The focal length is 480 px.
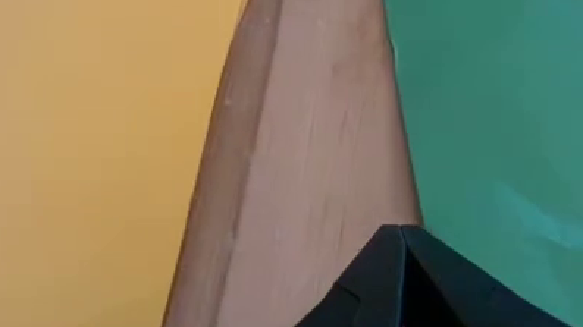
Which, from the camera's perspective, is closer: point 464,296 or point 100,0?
point 464,296

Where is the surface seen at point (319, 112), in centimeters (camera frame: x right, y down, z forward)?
(1.1, -2.0, 18.2)

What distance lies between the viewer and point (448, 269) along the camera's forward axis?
3.08 inches

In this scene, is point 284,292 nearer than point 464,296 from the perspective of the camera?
No

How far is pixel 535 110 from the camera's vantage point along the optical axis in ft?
0.629

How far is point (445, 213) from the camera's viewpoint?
0.548ft

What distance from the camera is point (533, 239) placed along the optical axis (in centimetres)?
16.6

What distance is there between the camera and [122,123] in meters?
0.170

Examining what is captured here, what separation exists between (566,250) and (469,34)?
0.338 feet

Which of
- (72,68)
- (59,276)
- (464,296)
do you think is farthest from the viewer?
(72,68)

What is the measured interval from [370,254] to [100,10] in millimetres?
152

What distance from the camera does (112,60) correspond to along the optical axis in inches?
7.10

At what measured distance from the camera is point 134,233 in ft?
0.506

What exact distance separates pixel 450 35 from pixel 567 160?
0.074 meters

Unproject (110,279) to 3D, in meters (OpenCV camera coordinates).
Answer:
(-0.052, 0.034, 0.148)

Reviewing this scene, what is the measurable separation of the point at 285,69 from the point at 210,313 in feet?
0.310

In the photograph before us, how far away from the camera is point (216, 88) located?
18.0cm

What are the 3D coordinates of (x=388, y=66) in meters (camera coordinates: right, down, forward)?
(0.041, -0.040, 0.195)

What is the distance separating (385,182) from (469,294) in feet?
0.342

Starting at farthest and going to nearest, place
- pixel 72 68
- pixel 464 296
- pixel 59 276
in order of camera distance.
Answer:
pixel 72 68
pixel 59 276
pixel 464 296

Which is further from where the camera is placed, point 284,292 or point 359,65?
point 359,65

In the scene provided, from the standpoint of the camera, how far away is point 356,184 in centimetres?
17.0

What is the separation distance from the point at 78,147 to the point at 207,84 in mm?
47
